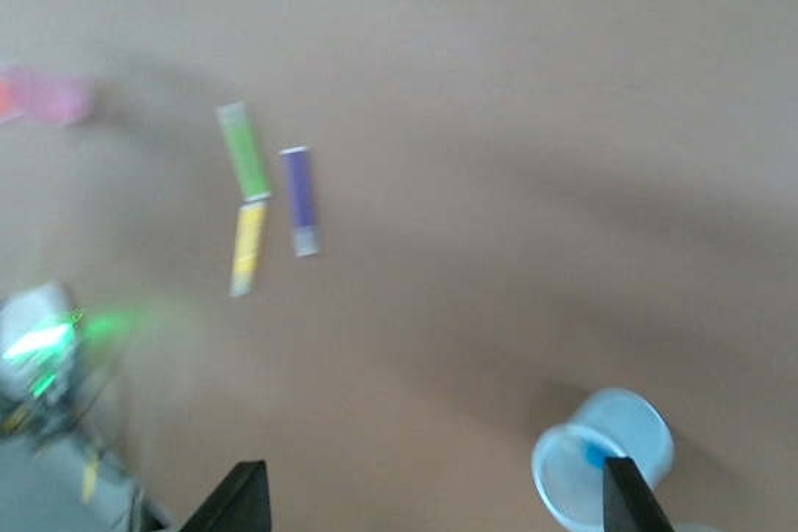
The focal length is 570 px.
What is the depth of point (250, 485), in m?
0.137
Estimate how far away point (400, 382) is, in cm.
66.0
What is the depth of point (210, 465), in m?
0.888
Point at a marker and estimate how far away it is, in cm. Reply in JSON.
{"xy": [296, 156], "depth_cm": 70.1}
